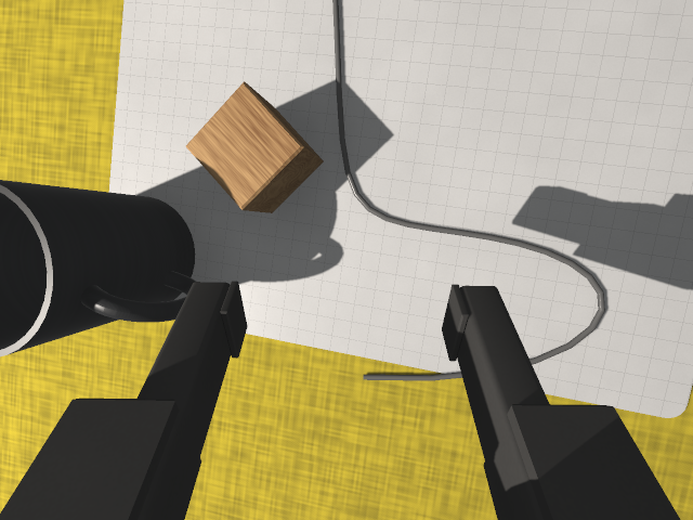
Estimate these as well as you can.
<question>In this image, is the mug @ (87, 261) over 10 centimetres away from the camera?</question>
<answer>Yes.</answer>
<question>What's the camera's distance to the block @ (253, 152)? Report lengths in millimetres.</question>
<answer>I'd say 208 millimetres.</answer>
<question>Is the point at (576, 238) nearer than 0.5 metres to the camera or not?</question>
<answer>Yes.</answer>
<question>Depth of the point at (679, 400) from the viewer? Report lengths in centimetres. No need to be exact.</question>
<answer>23 centimetres, roughly.</answer>
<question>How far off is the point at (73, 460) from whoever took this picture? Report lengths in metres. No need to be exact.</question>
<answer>Approximately 0.07 metres.</answer>
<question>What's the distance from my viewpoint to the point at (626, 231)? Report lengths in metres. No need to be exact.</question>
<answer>About 0.22 metres.</answer>
